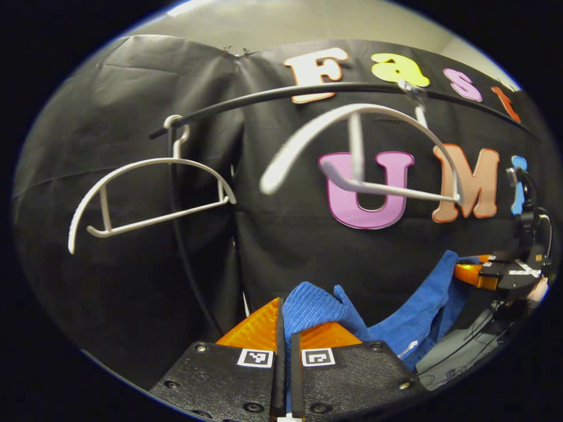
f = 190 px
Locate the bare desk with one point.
The camera can't see the bare desk from here.
